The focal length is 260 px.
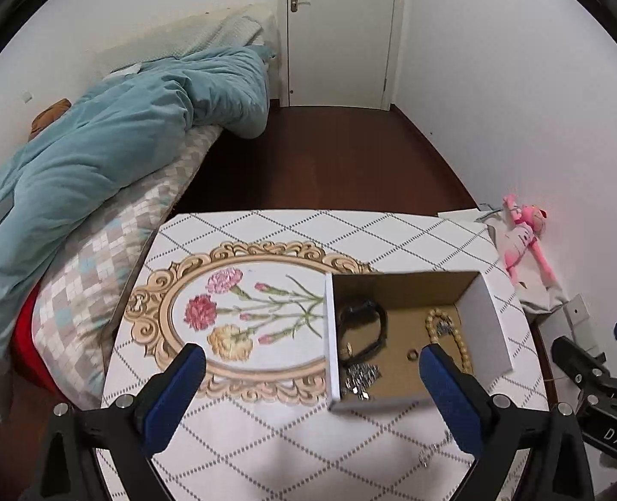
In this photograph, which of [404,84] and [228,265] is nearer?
[228,265]

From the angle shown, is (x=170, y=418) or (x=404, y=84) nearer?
(x=170, y=418)

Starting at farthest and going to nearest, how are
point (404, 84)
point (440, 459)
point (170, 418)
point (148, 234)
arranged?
point (404, 84)
point (148, 234)
point (440, 459)
point (170, 418)

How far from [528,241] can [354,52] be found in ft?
5.89

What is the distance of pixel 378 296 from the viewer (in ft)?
0.88

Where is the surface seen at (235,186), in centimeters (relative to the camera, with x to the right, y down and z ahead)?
(-34.2, -30.4, 118.0)

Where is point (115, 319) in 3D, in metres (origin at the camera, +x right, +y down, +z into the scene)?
(-0.288, 0.097, 0.304)

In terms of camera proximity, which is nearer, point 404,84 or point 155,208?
point 155,208

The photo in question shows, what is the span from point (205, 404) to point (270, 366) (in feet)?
0.27

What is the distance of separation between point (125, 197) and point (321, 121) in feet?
5.27

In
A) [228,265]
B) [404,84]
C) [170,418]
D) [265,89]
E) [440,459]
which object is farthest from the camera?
[404,84]

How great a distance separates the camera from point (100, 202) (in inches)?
13.58

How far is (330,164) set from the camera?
131.1cm

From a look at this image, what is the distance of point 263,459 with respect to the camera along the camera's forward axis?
186 millimetres

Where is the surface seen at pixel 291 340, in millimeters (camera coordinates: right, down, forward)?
(-18, 96, 270)

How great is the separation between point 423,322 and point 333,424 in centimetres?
15.4

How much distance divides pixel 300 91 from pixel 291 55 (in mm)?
324

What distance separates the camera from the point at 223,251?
351mm

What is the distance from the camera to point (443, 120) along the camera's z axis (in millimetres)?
1214

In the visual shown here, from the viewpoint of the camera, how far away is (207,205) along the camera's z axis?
108.9 cm

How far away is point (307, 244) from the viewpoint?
359 millimetres

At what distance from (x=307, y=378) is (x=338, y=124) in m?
1.78

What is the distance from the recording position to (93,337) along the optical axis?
260mm
